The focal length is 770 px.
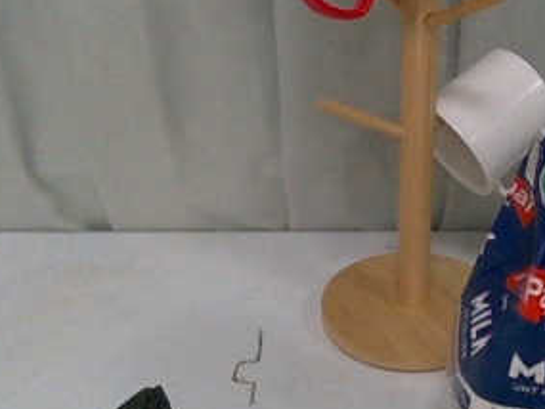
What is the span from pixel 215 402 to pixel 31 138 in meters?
0.256

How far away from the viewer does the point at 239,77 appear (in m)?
0.551

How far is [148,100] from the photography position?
563 millimetres

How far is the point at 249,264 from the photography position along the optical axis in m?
0.599

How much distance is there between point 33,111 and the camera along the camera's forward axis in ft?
1.933

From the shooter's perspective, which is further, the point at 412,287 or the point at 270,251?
the point at 270,251

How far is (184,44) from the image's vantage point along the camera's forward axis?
21.29 inches

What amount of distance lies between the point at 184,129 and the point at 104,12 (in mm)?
99

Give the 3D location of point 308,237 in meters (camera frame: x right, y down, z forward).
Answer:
(0.031, 0.027, 0.626)

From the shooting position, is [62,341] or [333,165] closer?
[62,341]

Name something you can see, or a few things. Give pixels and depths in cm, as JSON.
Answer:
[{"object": "milk", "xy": [538, 364], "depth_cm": 27.4}]

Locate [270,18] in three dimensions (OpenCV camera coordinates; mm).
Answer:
(0, -125, 526)

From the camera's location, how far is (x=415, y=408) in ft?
1.474

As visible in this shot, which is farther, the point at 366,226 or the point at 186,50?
the point at 366,226

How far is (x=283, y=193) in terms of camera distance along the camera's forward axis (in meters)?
0.611

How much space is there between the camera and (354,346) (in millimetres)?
486

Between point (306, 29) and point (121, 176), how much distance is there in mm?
193

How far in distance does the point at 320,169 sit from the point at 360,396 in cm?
19.0
